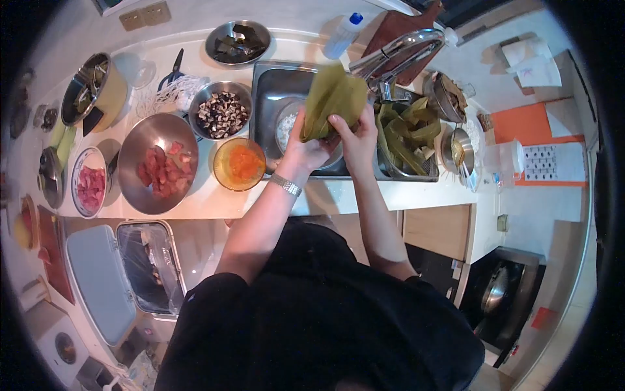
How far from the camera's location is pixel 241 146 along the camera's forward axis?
0.480 metres

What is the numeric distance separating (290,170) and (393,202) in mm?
462

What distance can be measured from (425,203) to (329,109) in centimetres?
63.9

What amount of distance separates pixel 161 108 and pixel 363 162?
0.565m

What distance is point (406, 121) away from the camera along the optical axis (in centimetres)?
75.8

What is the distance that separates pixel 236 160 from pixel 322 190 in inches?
9.84

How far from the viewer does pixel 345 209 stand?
58.7cm

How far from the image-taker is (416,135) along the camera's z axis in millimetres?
715

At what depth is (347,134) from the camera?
0.316 m

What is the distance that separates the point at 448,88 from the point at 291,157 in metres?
0.719

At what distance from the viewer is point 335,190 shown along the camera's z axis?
57.3cm

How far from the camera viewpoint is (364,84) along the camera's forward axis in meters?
0.251

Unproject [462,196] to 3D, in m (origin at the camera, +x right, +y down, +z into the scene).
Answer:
(0.784, -0.001, 0.776)

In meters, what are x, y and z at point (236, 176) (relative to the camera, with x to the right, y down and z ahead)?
(-0.178, -0.050, 0.487)

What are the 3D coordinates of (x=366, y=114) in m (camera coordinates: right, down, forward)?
(0.101, -0.137, 0.303)

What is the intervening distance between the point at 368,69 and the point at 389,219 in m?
0.332

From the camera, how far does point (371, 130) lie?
12.31 inches

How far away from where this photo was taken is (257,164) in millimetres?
486
